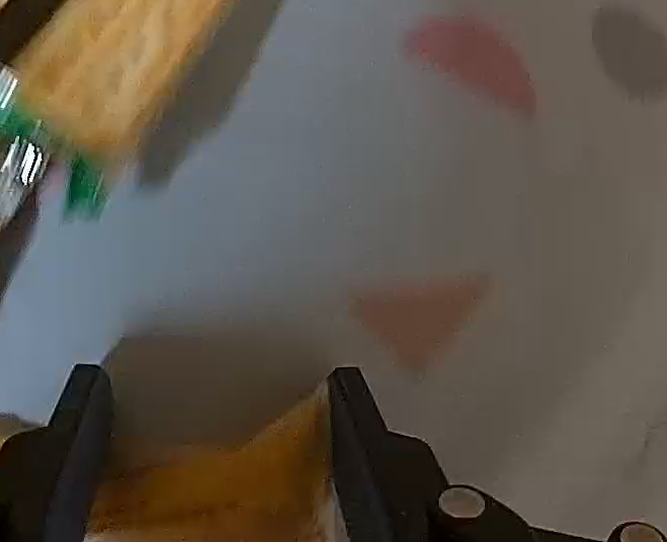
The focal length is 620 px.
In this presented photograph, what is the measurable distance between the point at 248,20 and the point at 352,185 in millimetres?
46

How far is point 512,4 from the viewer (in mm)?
151

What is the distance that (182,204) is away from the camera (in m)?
0.127

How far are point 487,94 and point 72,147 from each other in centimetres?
9.7

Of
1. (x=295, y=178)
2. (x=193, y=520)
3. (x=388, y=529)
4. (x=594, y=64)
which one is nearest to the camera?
(x=388, y=529)

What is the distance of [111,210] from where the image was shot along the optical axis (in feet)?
0.404

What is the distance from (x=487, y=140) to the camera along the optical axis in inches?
5.64

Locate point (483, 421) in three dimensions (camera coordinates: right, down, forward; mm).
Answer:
(34, 33, 134)

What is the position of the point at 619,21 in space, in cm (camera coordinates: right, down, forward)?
(8.7, -6.9, 15.9)

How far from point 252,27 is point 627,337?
11.8 cm

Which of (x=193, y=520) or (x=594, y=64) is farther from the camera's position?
(x=594, y=64)

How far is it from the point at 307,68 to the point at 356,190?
0.030 metres

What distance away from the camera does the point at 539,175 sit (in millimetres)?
145

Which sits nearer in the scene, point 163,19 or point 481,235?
point 163,19

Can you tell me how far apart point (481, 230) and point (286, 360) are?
0.053 metres

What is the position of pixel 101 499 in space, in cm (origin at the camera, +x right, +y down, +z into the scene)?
(-4.2, 4.4, 10.6)

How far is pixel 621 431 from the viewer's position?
0.465 feet

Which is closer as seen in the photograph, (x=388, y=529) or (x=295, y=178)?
(x=388, y=529)

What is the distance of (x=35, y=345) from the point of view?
116 millimetres

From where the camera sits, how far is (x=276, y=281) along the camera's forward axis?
0.422 feet

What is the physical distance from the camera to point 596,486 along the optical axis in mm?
139

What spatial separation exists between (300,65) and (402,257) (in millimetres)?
49

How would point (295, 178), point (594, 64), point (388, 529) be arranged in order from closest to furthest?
point (388, 529) < point (295, 178) < point (594, 64)
